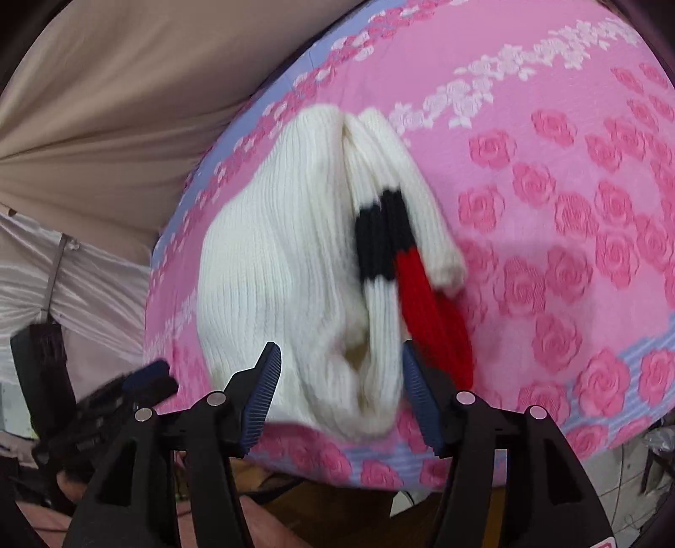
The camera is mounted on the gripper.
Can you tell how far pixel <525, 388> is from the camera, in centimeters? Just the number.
10.8
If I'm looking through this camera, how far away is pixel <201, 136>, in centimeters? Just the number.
63.9
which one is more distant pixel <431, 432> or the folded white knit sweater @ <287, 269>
folded white knit sweater @ <287, 269>
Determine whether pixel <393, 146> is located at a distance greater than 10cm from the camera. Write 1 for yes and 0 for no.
1
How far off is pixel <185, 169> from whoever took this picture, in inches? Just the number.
29.3
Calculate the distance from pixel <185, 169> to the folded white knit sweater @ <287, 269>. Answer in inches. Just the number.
34.7
